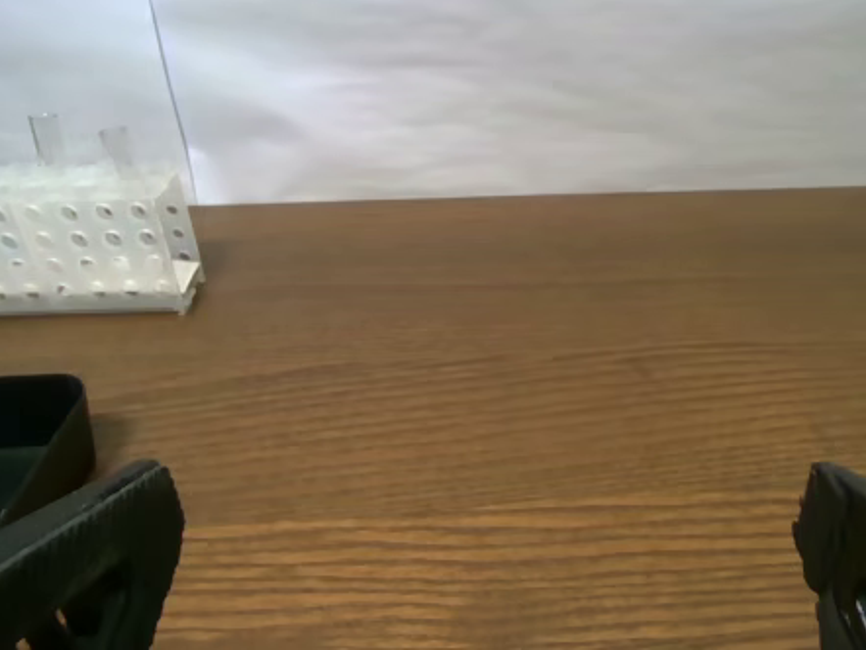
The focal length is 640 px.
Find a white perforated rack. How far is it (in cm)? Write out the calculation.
Position in the image: (16, 239)
Edge pixels: (30, 165), (35, 312)
Apparent size = √((35 − 30)² + (312 − 165)²) = 147 px
Physical size ≈ 10.1 cm
Depth = focal length × physical size ÷ apparent size = 640 × 10.1 ÷ 147 = 44.0 cm
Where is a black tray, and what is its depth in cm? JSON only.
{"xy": [0, 427], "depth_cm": 32.8}
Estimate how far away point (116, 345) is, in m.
0.420
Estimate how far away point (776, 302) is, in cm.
47.7
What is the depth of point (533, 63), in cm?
57.2
